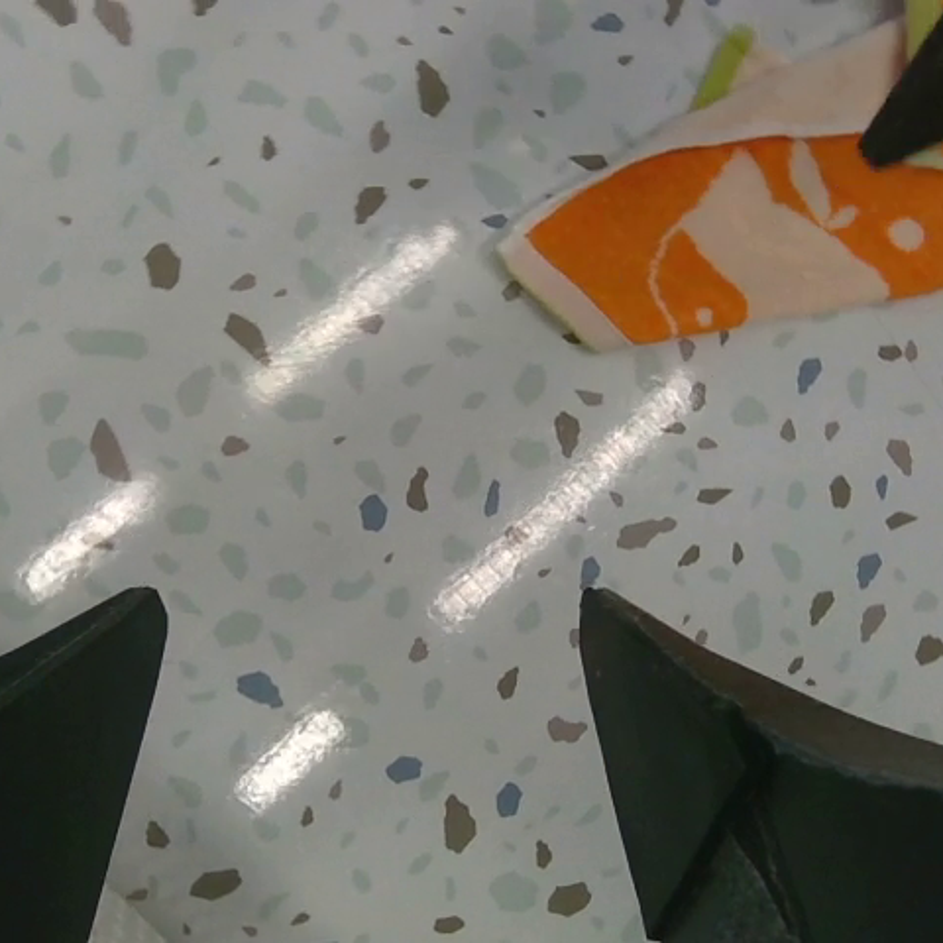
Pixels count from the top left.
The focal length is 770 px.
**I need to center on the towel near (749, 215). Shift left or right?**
Right

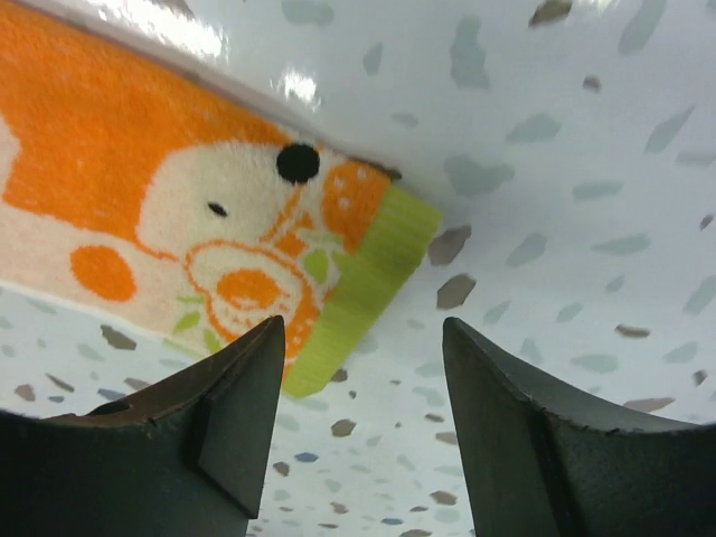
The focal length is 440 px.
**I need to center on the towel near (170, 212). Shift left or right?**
Left

